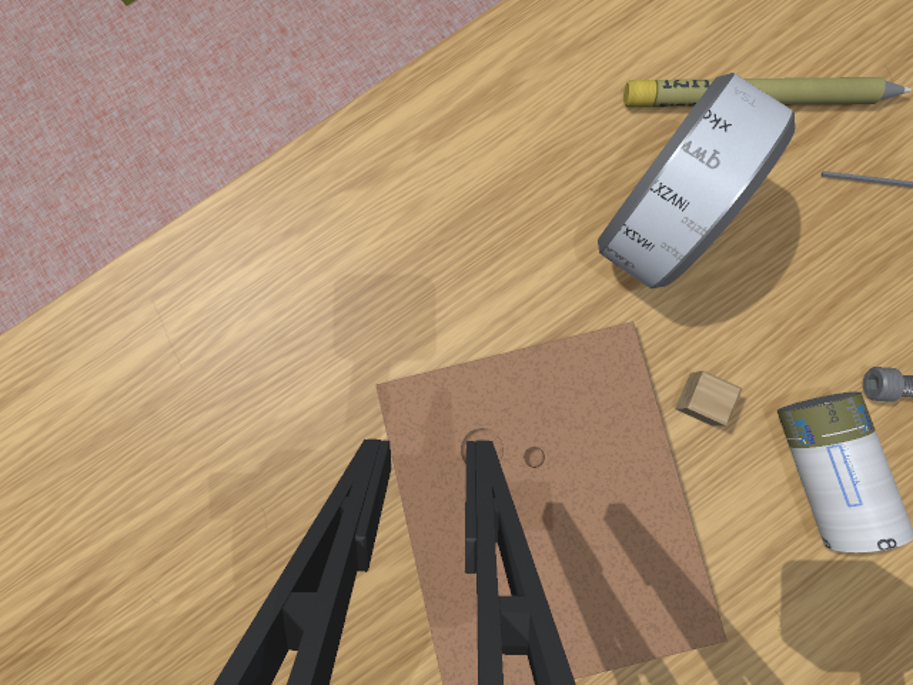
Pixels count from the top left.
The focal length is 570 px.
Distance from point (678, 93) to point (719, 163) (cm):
10.2 centimeters
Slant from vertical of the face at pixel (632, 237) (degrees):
23 degrees
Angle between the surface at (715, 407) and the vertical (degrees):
89 degrees
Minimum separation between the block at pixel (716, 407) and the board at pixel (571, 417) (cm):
0.9 centimeters
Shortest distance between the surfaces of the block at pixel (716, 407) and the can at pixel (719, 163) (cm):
4.2 centimeters
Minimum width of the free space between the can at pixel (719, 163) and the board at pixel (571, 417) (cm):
1.9 centimeters
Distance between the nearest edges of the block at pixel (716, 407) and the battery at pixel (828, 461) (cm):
2.0 centimeters
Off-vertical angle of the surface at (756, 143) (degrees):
86 degrees
